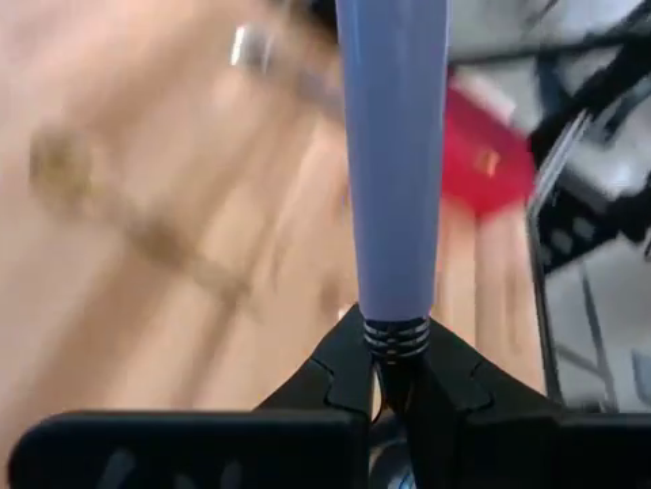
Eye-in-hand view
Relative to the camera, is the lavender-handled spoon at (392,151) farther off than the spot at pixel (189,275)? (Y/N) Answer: N.
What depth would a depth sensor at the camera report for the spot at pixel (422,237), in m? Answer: 0.071 m.
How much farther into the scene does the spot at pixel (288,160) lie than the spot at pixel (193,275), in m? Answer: 0.110 m.
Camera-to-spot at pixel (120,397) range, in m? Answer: 0.249 m.
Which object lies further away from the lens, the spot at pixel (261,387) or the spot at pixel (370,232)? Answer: The spot at pixel (261,387).
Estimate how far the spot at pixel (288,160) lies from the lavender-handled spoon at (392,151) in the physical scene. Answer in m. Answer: 0.368 m.
